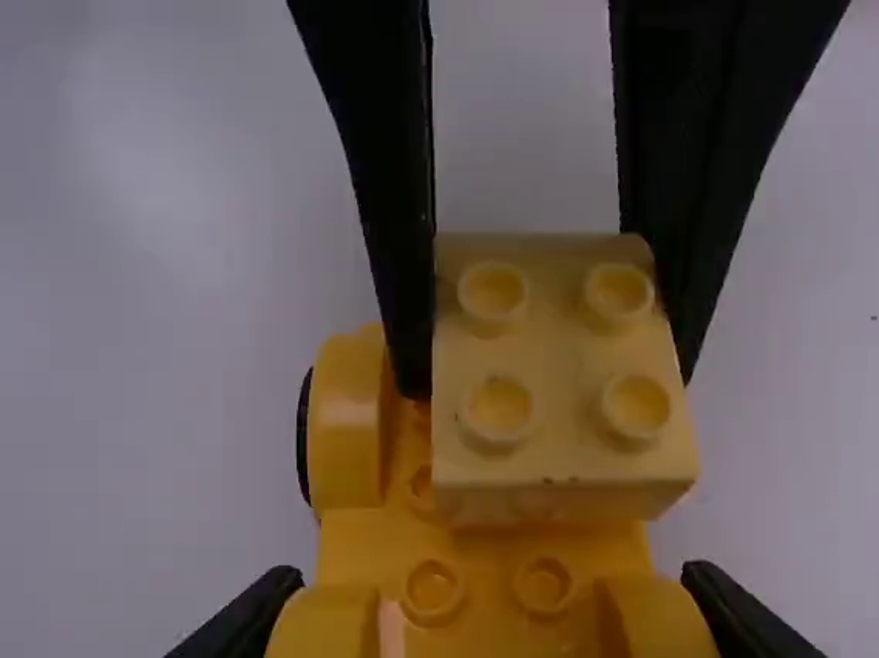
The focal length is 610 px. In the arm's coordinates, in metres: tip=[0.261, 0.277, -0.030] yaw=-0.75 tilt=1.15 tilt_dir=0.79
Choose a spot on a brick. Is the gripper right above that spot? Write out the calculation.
Brick: pixel (564, 371)
Spot straight below the gripper: (500, 600)
Error right in the image ≈ 0.007 m
Error up in the image ≈ 0.015 m
Image right, in the arm's axes = (cos(yaw), sin(yaw)) = (cos(-0.75), sin(-0.75)) = (0.732, -0.682)
Image up, in the arm's axes = (-sin(yaw), cos(yaw)) = (0.682, 0.732)
Move = error right · image right + error up · image up = 0.007 · (0.732, -0.682) + 0.015 · (0.682, 0.732) = (0.015, 0.006) m
Target = tip + move = (0.261, 0.277) + (0.015, 0.006) = (0.276, 0.283) m
Distance to move = √(0.015² + 0.006²) = 0.016 m
Lined up (within 0.02 m)? 0.016 < 0.02, so yes
